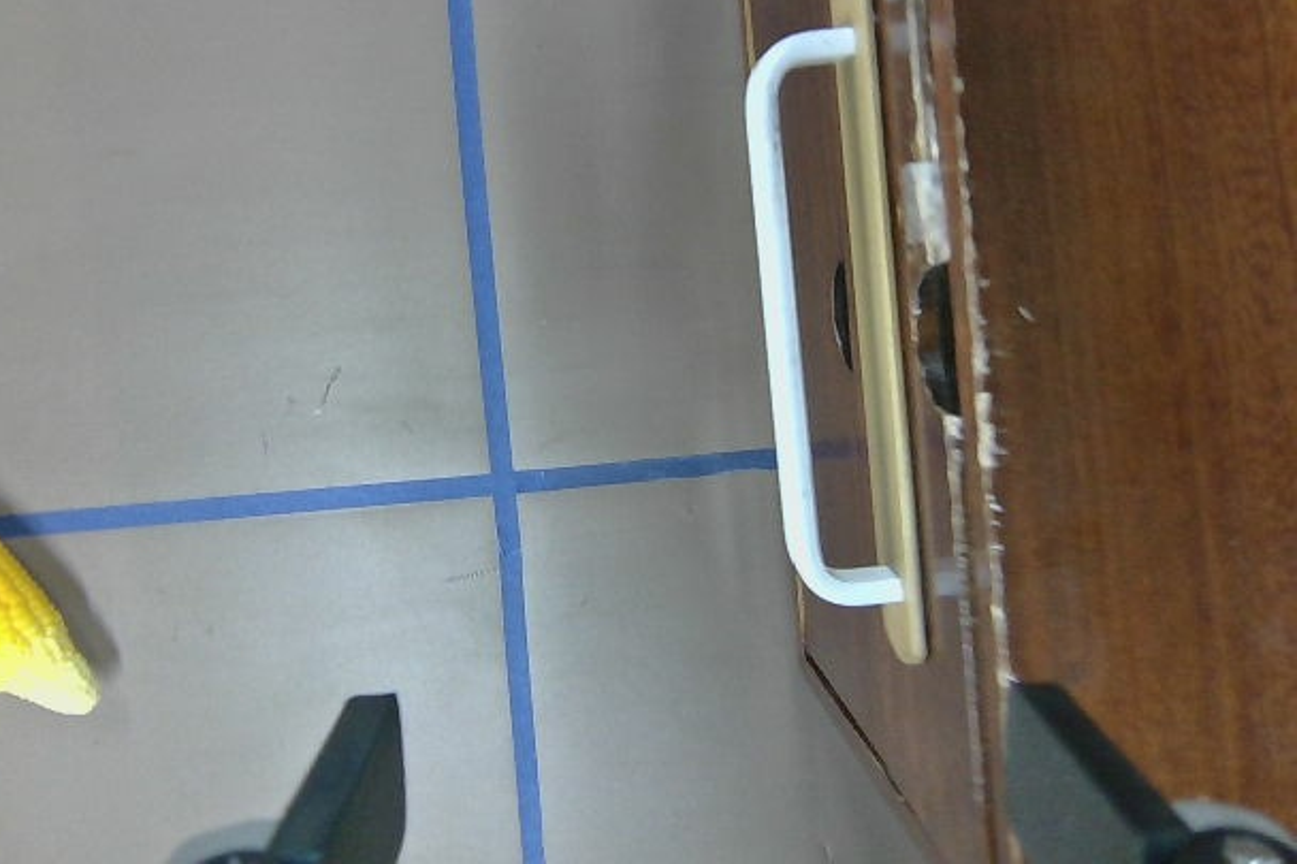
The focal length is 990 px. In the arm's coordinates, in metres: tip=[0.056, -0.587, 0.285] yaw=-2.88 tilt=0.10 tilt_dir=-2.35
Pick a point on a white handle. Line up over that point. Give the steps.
White handle: pixel (786, 312)
Going straight down, the gripper lands at: (596, 447)
Gap right in the picture ≈ 0.048 m
Gap up in the picture ≈ 0.062 m
Picture right, in the arm's axes = (cos(yaw), sin(yaw)) = (cos(-2.88), sin(-2.88)) = (-0.966, -0.259)
Picture up, in the arm's axes = (-sin(yaw), cos(yaw)) = (0.259, -0.966)
Move = gap right * picture right + gap up * picture up = 0.048 * (-0.966, -0.259) + 0.062 * (0.259, -0.966) = (-0.030, -0.072) m
New position = tip + move = (0.056, -0.587) + (-0.030, -0.072) = (0.026, -0.659) m
Length of the move = sqrt((-0.030)^2 + (-0.072)^2) = 0.078 m
Lined up to begin with (within 0.02 m)? 0.078 >= 0.02, so no
